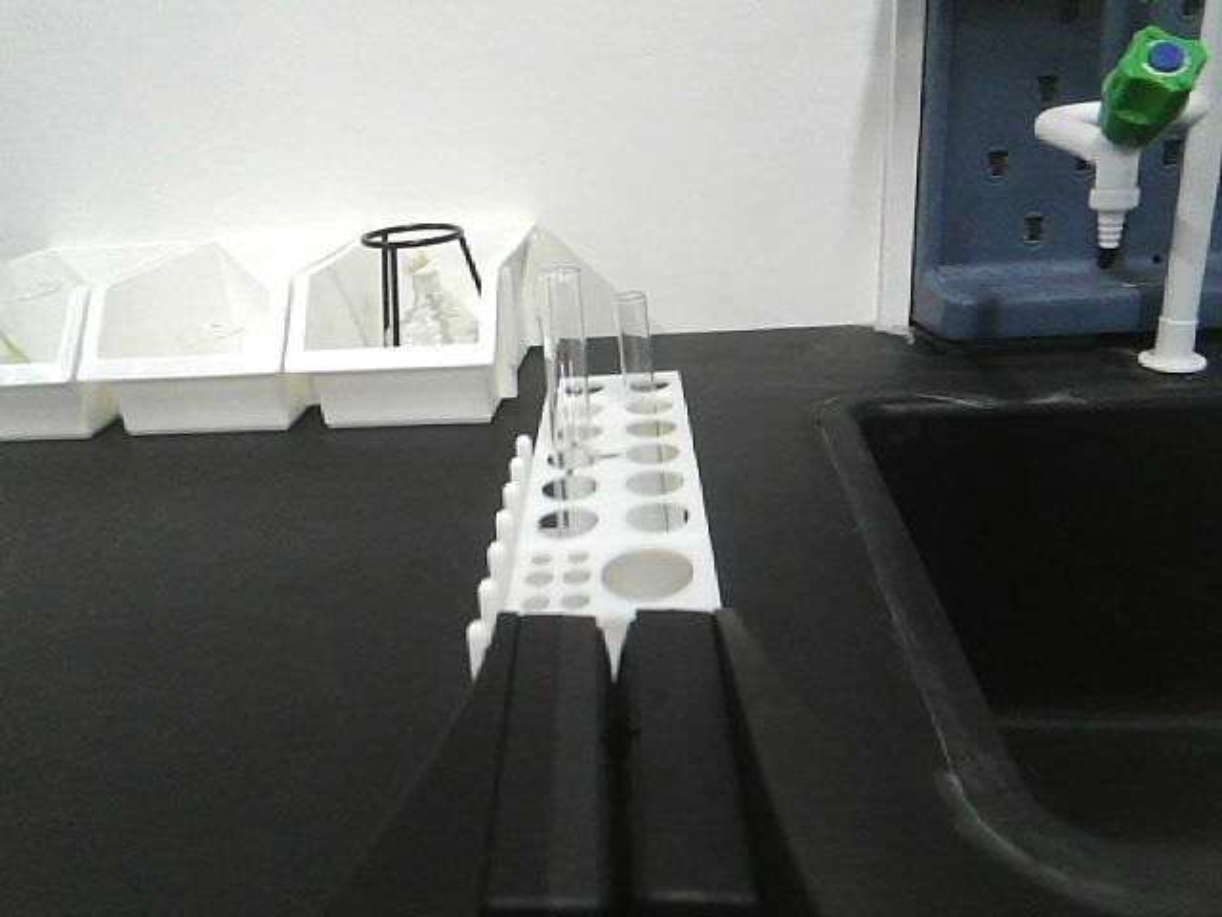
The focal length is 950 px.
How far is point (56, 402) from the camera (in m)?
0.722
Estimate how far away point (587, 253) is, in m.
0.871
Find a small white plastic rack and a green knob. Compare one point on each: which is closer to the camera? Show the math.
Small white plastic rack: at (600, 520), depth ≈ 34.6 cm
Green knob: at (1152, 81), depth ≈ 46.4 cm
Depths: 34.6 < 46.4
Answer: small white plastic rack
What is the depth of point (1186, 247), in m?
0.676
